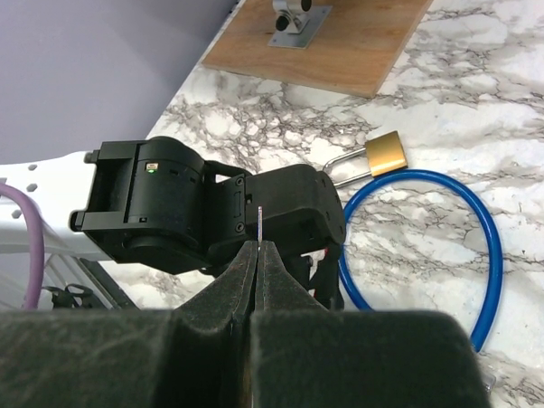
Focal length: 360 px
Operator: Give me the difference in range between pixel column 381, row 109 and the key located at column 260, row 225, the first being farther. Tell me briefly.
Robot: Around 280 millimeters, I think.
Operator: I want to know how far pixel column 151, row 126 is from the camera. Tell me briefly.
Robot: Its depth is about 858 millimeters.
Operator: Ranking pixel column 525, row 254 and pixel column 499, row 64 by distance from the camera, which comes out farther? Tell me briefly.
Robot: Looks like pixel column 499, row 64.
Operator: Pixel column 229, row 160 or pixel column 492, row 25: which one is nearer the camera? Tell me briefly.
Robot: Pixel column 492, row 25 is in front.
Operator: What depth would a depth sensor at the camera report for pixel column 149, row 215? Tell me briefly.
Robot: It's roughly 204 millimeters from the lens.
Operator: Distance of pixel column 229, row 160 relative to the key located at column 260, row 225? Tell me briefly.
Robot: roughly 417 millimeters
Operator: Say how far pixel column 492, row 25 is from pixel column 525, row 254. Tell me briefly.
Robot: ~322 millimeters
